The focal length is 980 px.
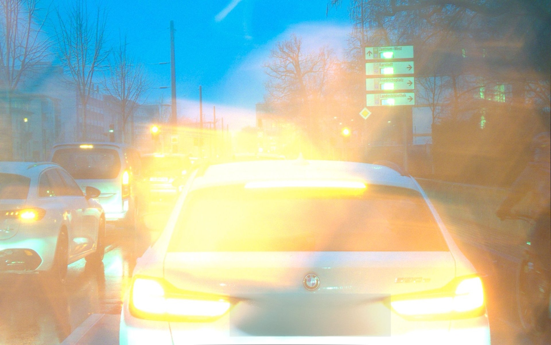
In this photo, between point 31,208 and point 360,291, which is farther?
point 31,208

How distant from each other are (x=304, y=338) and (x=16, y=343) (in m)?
6.95

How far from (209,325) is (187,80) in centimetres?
5746

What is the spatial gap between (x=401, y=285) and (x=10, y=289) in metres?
7.17

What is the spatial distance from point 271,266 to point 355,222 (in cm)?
41

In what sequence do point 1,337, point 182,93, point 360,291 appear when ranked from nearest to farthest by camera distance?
point 360,291 < point 1,337 < point 182,93

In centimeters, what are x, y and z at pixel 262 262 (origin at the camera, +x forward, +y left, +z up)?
(426, 5, -40)

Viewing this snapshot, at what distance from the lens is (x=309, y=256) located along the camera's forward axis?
425 centimetres

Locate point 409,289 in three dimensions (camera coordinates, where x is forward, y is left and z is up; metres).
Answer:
(4.22, -0.58, -0.51)

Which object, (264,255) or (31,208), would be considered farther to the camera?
(31,208)

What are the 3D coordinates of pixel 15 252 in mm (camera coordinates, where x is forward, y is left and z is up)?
(10511, 2757, -881)

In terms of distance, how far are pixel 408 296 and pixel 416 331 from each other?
154mm

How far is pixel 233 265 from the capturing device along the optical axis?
4.27 metres

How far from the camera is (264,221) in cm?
430

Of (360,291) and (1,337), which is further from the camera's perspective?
(1,337)

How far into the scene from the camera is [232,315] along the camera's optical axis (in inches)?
166

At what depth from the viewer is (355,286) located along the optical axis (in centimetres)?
425

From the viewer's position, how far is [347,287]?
4.22m

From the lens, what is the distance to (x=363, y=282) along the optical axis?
4.24 m

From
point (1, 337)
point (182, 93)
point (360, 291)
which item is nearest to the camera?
point (360, 291)

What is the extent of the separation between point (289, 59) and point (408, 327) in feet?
105

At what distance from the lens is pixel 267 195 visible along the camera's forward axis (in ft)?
14.4

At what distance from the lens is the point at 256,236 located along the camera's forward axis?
14.0ft
